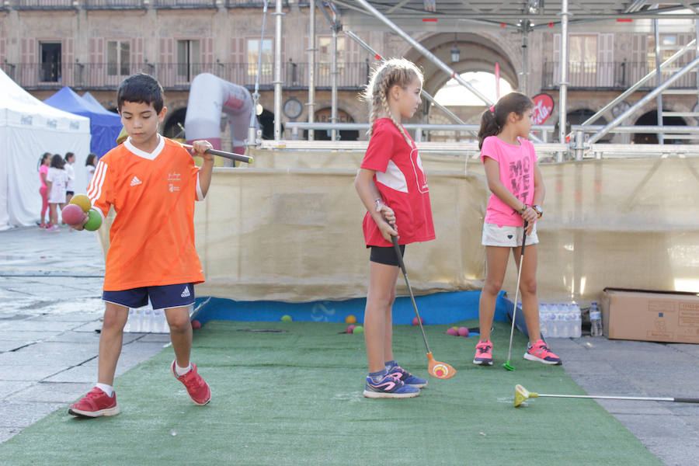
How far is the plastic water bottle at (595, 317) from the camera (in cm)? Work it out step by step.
Endpoints: (594, 302), (597, 336)
Physical span ≈ 23.8 cm
Span in pixels = √((597 − 594)² + (336 − 302)²) = 34 px
Focal length ≈ 760 px
Distance = focal length × physical span / span in pixels = 760 × 23.8 / 34 = 532.0 cm
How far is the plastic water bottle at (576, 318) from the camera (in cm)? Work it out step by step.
Endpoints: (575, 303), (575, 338)
Physical span ≈ 24.1 cm
Span in pixels = 338 − 303 = 35 px
Distance = focal length × physical span / span in pixels = 760 × 24.1 / 35 = 523.3 cm
